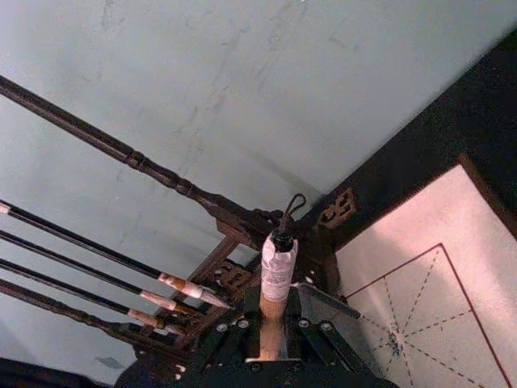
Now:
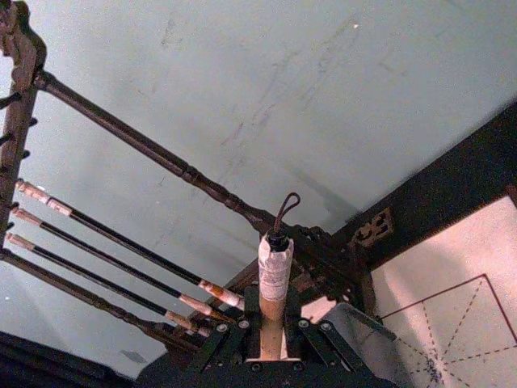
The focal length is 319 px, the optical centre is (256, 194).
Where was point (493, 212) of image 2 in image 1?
[447, 182]
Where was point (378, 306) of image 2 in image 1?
[342, 286]
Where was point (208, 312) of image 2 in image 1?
[173, 307]
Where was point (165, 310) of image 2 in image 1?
[127, 309]
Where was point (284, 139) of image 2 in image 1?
[241, 123]
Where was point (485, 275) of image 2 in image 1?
[441, 244]
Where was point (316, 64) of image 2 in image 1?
[266, 41]
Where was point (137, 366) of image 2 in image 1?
[115, 372]
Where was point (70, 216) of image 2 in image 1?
[11, 214]
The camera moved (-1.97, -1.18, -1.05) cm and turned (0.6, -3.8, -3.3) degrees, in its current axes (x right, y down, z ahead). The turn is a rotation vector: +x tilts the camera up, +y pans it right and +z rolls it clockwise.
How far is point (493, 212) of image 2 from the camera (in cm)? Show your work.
Match in image 1: (447, 182)
Lens distortion: small
Without the rotation = (447, 182) rotated by (-0.6, 3.8, 3.3) degrees = (477, 197)
Parallax in x = 477 - 493 = -16 px
Pixels from centre = 477 - 256 = 221 px
Depth = (focal length × move right - pixels from centre × move ahead) / parallax = (319 × (-1.97) - 221 × (-1.05)) / (-16) = (-628.43 - (-232.05)) / (-16) = -396.38 / (-16) = 24.8 cm
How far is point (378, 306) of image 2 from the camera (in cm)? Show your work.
Match in image 1: (342, 286)
Lens distortion: small
Without the rotation = (342, 286) rotated by (-0.6, 3.8, 3.3) degrees = (360, 297)
Parallax in x = 360 - 378 = -18 px
Pixels from centre = 360 - 256 = 104 px
Depth = (focal length × move right - pixels from centre × move ahead) / parallax = (319 × (-1.97) - 104 × (-1.05)) / (-18) = (-628.43 - (-109.2)) / (-18) = -519.23 / (-18) = 28.8 cm
